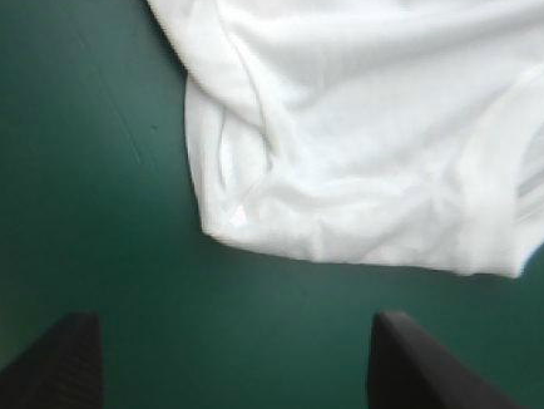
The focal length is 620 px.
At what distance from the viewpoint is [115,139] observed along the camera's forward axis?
0.27 m

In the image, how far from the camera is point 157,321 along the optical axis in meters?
0.27

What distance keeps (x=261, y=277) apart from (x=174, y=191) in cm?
5.5

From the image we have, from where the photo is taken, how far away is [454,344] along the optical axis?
0.30m

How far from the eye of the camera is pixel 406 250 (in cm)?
29.1

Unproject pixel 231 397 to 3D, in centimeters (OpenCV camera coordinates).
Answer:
(-1.8, 8.6, 28.0)

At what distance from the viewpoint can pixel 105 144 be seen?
0.27 metres

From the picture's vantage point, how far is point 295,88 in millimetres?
280

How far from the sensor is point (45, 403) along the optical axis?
0.287 feet

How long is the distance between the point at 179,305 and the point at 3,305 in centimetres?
7.5

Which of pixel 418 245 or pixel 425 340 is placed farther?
pixel 418 245

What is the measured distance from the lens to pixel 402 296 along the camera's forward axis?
0.29 metres

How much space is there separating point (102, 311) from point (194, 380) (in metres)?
0.05

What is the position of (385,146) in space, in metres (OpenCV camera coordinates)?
(0.052, -0.027, 0.288)

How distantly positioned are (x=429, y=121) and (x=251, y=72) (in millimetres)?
86

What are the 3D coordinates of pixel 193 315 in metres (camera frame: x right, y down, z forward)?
(-0.035, 0.050, 0.276)

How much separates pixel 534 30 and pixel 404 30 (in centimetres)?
6.4

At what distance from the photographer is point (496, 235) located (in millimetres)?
300

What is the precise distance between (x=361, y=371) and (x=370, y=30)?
157 millimetres

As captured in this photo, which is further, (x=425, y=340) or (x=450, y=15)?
(x=450, y=15)

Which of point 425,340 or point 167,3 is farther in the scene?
point 167,3
